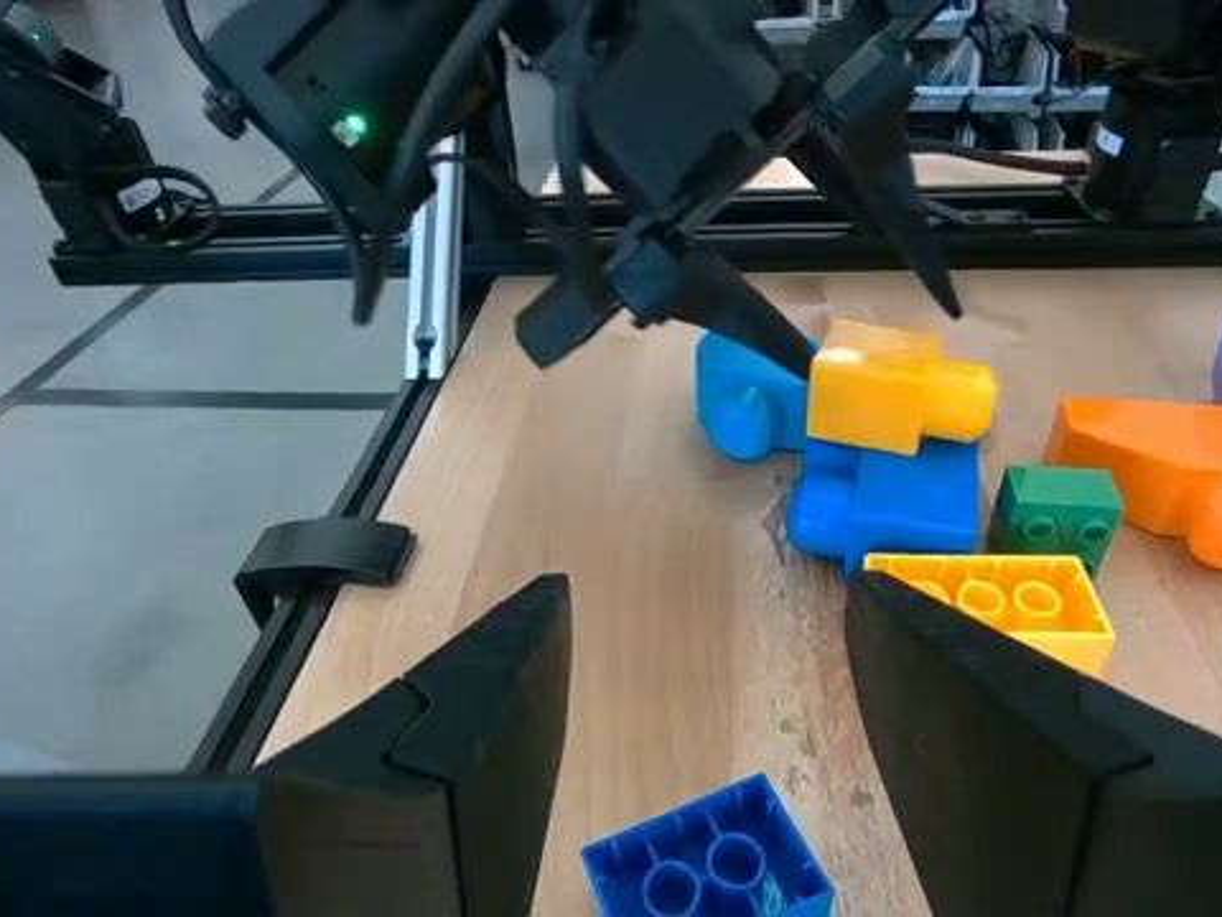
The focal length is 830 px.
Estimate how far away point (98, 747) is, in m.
1.21
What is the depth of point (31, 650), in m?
1.37
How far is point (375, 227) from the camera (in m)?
0.24
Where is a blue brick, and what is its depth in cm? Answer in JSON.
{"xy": [716, 857], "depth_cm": 18.6}
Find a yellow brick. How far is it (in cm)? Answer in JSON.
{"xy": [897, 396], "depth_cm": 26.5}
